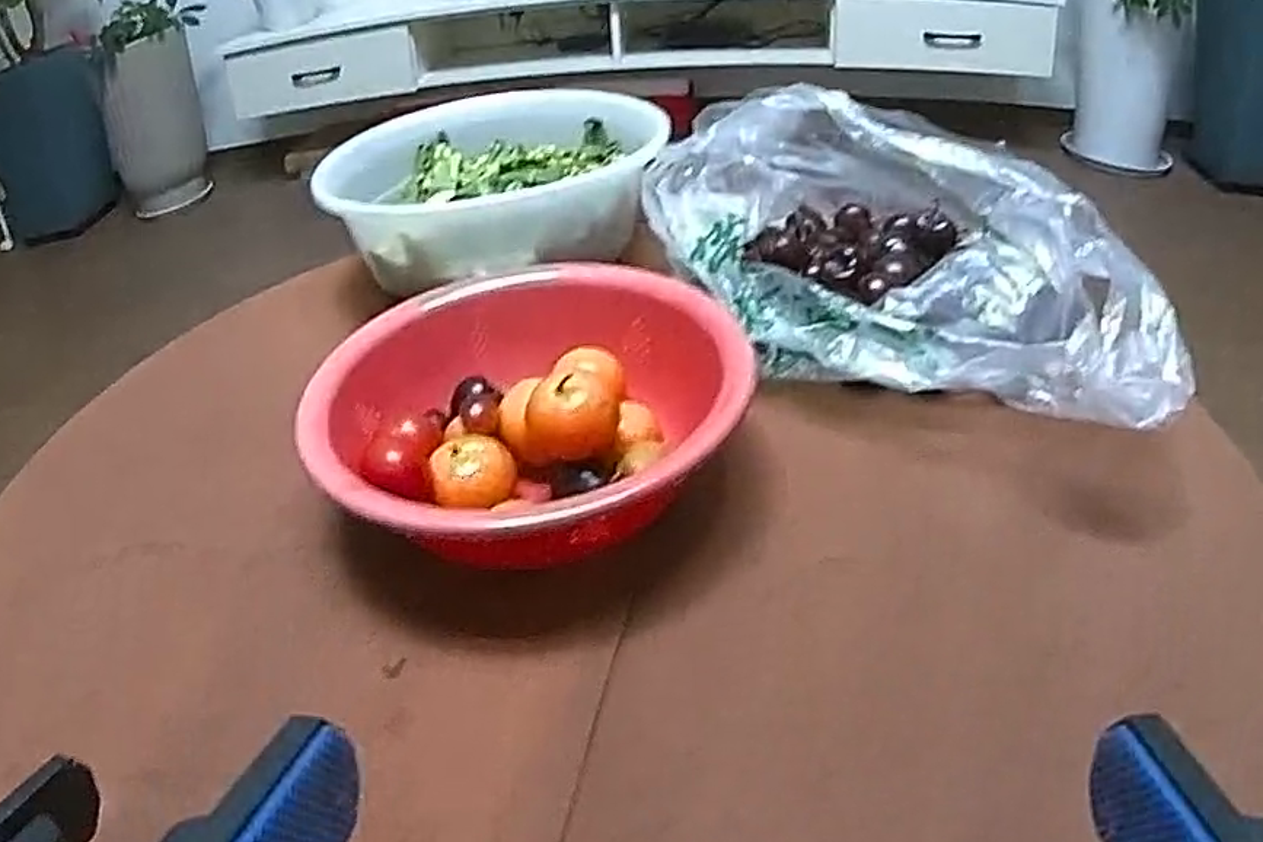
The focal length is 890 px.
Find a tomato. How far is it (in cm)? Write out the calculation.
Position in the image: (471, 474)
Edges: (427, 471), (517, 471)
Size in pixels = 517 - 427 = 90 px
Physical size ~ 3.8 cm
Distance = focal length * physical size / size in pixels = 890 * 3.8 / 90 = 37.6 cm
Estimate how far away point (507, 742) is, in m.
0.287
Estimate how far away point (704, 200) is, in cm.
46.1
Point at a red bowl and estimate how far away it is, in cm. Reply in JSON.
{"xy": [689, 362], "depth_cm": 40.3}
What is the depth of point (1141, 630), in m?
0.316
